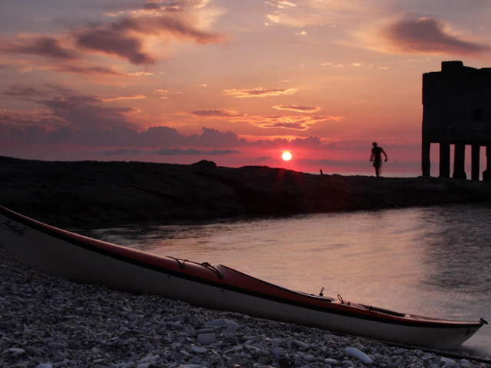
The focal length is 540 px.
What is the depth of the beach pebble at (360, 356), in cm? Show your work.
Endpoints: (345, 348), (372, 362)
Real span ≈ 27.8 cm
Span in the image = √((372 − 345)² + (362 − 348)²) = 30 px
Distance = focal length × real span ÷ span in the image = 540 × 27.8 ÷ 30 = 500.4 cm
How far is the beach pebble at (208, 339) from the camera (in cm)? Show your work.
Endpoints: (196, 340), (216, 338)
Real span ≈ 18.1 cm
Span in the image = √((216 − 196)² + (340 − 338)²) = 20 px
Distance = focal length × real span ÷ span in the image = 540 × 18.1 ÷ 20 = 488.7 cm
